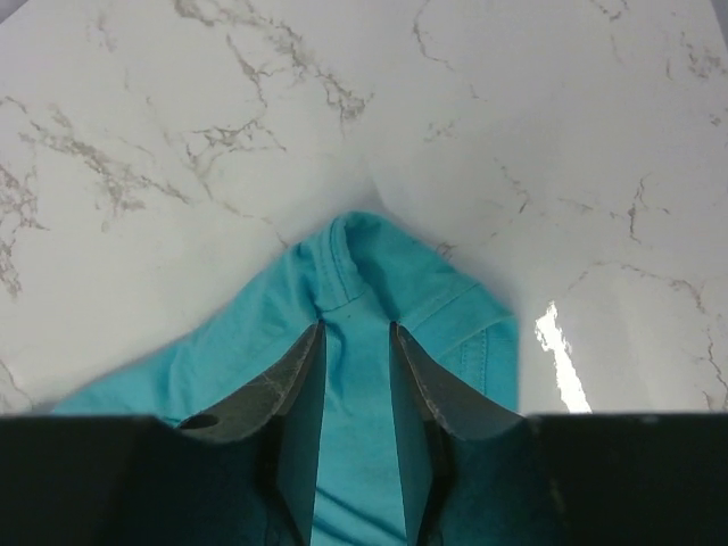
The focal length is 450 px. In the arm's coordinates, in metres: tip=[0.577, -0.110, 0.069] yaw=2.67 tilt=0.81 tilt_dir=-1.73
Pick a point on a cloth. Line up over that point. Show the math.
Cloth: at (360, 275)
Where the gripper would land: (384, 315)
Error right in the image ≈ -0.009 m
Error up in the image ≈ 0.017 m
Image right, in the arm's axes = (cos(yaw), sin(yaw)) = (cos(2.67), sin(2.67)) = (-0.891, 0.454)
Image up, in the arm's axes = (-sin(yaw), cos(yaw)) = (-0.454, -0.891)
Move = error right * image right + error up * image up = -0.009 * (-0.891, 0.454) + 0.017 * (-0.454, -0.891) = (0.000, -0.019) m
New position = tip + move = (0.577, -0.110) + (0.000, -0.019) = (0.577, -0.129) m
Distance to move = sqrt(0.000^2 + (-0.019)^2) = 0.019 m
Lined up before moving (within 0.02 m)? 0.019 < 0.02, so yes
